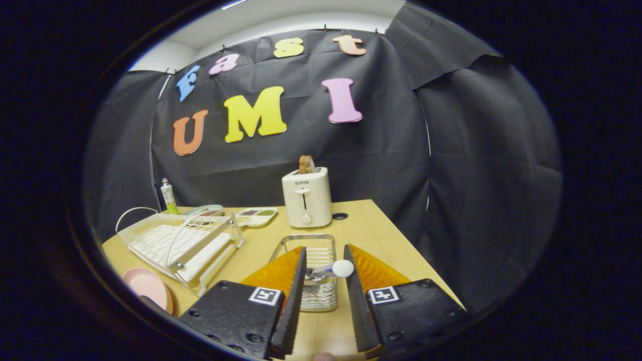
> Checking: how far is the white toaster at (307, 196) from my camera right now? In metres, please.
0.412m
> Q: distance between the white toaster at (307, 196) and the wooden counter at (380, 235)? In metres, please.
0.213m
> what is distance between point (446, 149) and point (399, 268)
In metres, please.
0.674m
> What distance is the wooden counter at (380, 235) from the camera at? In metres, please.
0.337m
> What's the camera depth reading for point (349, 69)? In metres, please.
0.645m
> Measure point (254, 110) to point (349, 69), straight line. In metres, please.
0.568m
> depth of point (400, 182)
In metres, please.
0.752m
